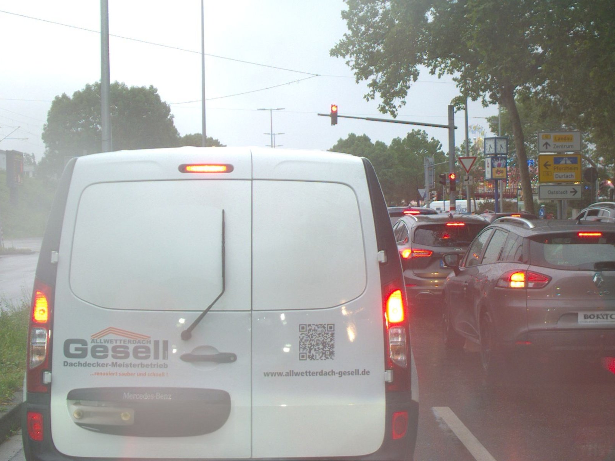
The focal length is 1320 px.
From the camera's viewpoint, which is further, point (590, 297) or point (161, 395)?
point (590, 297)

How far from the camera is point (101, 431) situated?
543 centimetres

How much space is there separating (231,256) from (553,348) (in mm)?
6385

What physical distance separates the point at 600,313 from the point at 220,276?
6.57 meters

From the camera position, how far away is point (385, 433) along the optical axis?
5515 mm

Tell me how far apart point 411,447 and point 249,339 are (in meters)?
0.82

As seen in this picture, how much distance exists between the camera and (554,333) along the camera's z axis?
1136cm

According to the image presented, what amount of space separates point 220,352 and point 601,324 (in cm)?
655

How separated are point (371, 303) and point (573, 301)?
20.3 feet

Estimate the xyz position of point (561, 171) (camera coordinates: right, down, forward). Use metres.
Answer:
(8.39, -1.94, 43.57)

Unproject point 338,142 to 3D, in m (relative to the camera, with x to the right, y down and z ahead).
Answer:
(0.13, -0.37, 5.50)

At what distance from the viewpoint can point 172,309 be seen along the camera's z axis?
18.0 feet

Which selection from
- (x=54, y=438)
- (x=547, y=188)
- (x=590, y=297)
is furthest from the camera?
(x=547, y=188)

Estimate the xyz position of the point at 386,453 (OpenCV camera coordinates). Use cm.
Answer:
(33, 93, 553)

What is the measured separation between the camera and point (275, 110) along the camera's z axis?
5509 millimetres

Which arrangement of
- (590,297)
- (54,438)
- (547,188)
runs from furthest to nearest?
(547,188), (590,297), (54,438)

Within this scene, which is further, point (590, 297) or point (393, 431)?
point (590, 297)

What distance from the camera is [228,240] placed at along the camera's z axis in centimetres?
548

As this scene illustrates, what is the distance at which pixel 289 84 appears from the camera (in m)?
5.48

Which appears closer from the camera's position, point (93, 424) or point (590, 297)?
point (93, 424)

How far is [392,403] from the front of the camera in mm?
5525

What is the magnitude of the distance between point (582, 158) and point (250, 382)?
129 feet

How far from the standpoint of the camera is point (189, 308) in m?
5.48
